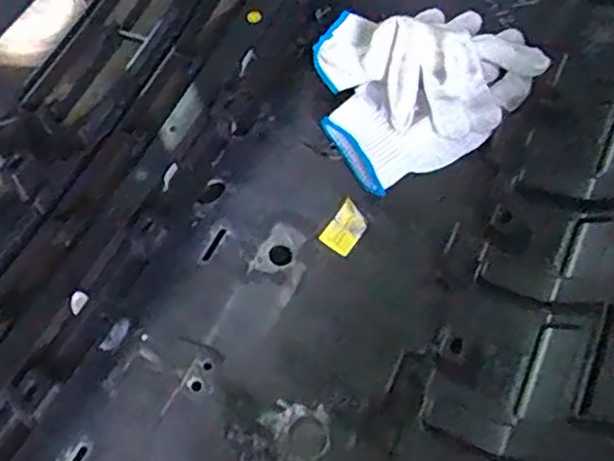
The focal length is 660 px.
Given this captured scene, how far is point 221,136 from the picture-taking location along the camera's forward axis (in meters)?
0.542

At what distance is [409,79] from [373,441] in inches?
11.01

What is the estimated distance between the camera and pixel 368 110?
1.808 feet

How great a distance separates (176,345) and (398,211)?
20.5 cm

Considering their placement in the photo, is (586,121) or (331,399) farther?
(586,121)

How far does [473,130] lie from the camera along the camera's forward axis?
0.546 metres

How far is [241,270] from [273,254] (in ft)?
0.093

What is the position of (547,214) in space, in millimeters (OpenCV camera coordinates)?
(187, -13, 530)

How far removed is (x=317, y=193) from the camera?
0.538 metres

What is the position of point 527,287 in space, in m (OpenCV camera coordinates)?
(0.160, 0.042, 0.498)

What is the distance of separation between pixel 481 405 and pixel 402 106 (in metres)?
0.235

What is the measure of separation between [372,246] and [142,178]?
0.613ft

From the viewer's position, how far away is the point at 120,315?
0.465m

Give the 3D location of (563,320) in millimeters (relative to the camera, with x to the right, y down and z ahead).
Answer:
(178, 62, 478)

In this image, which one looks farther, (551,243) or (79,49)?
(79,49)

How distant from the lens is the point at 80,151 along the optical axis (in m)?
0.517

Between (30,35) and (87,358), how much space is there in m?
0.332

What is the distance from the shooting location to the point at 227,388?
1.486 feet

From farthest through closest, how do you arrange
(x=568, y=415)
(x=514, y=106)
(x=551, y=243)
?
(x=514, y=106) → (x=551, y=243) → (x=568, y=415)

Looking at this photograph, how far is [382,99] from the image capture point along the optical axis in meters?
0.543

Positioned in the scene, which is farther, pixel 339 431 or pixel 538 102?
pixel 538 102

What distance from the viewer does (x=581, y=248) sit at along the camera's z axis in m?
0.513

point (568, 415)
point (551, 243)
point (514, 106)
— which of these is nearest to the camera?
point (568, 415)
